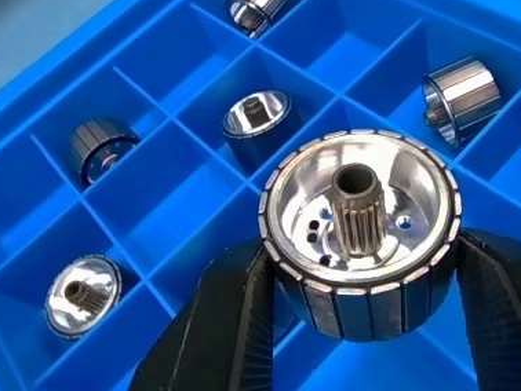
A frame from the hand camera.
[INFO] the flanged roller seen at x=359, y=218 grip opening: 1.4 inches
